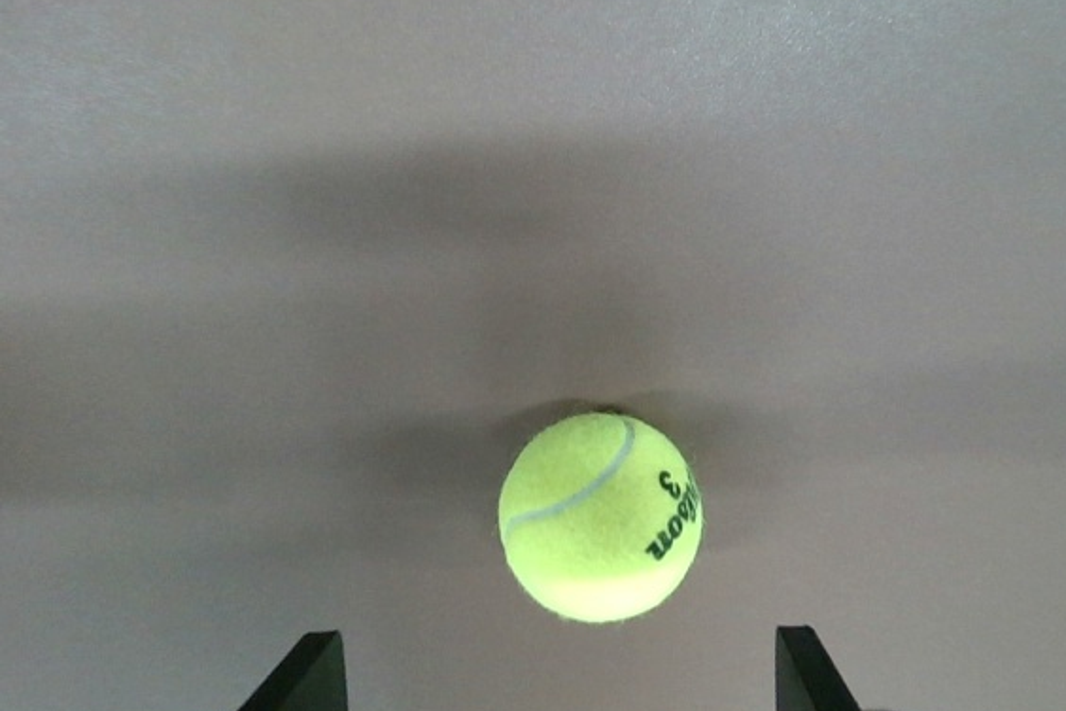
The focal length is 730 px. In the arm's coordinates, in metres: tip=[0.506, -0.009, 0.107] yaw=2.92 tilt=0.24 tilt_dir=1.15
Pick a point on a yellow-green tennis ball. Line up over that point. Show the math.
Yellow-green tennis ball: at (601, 519)
Going straight down, the gripper lands at: (580, 502)
Error right in the image: about 0.006 m
Error up in the image: about -0.005 m
Image right, in the arm's axes = (cos(yaw), sin(yaw)) = (cos(2.92), sin(2.92)) = (-0.976, 0.220)
Image up, in the arm's axes = (-sin(yaw), cos(yaw)) = (-0.220, -0.976)
Move = error right * image right + error up * image up = 0.006 * (-0.976, 0.220) + (-0.005) * (-0.220, -0.976) = (-0.005, 0.006) m
New position = tip + move = (0.506, -0.009) + (-0.005, 0.006) = (0.501, -0.003) m
Distance to move = sqrt((-0.005)^2 + 0.006^2) = 0.008 m
Already lined up (within 0.02 m)? 0.008 < 0.02, so yes
